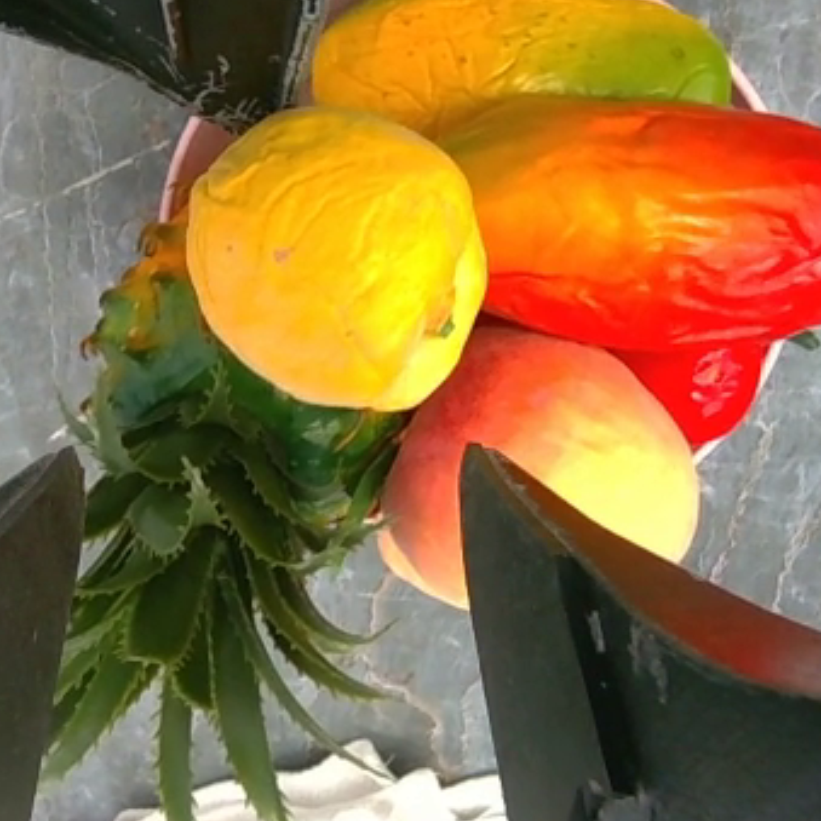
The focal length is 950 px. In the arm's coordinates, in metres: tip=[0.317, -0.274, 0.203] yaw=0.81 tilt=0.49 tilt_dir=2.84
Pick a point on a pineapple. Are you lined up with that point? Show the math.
Pineapple: pixel (274, 471)
Spot straight below the gripper: (313, 370)
Offset right in the picture ≈ -0.014 m
Offset up in the picture ≈ -0.043 m
Picture right, in the arm's axes = (cos(yaw), sin(yaw)) = (cos(0.81), sin(0.81)) = (0.689, 0.724)
Picture up, in the arm's axes = (-sin(yaw), cos(yaw)) = (-0.724, 0.689)
Move = offset right × picture right + offset up × picture up = -0.014 × (0.689, 0.724) + (-0.043) × (-0.724, 0.689) = (0.021, -0.040) m
Goal = tip + move = (0.317, -0.274) + (0.021, -0.040) = (0.338, -0.314) m
Distance to move = √(0.021² + (-0.040)²) = 0.045 m
Lined up (within 0.02 m)? 0.045 ≥ 0.02, so no
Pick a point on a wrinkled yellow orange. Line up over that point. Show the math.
Wrinkled yellow orange: pixel (333, 240)
Spot straight below the gripper: (313, 370)
Offset right in the picture ≈ 0.003 m
Offset up in the picture ≈ 0.025 m
Picture right, in the arm's axes = (cos(yaw), sin(yaw)) = (cos(0.81), sin(0.81)) = (0.689, 0.724)
Picture up, in the arm's axes = (-sin(yaw), cos(yaw)) = (-0.724, 0.689)
Move = offset right × picture right + offset up × picture up = 0.003 × (0.689, 0.724) + 0.025 × (-0.724, 0.689) = (-0.016, 0.019) m
Goal = tip + move = (0.317, -0.274) + (-0.016, 0.019) = (0.301, -0.255) m
Distance to move = √((-0.016)² + 0.019²) = 0.025 m
Lined up before the move (within 0.02 m)? 0.025 ≥ 0.02, so no
